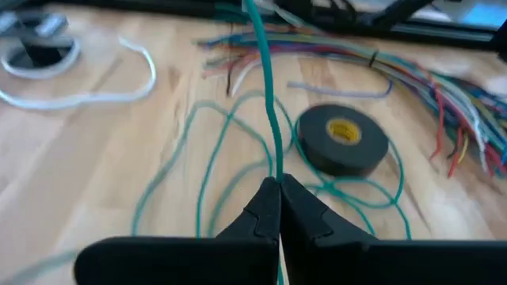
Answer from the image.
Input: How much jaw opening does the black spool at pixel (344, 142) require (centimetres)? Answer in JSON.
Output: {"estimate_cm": 7.6}
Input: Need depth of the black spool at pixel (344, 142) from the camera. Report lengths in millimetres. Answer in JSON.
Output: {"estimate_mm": 210}
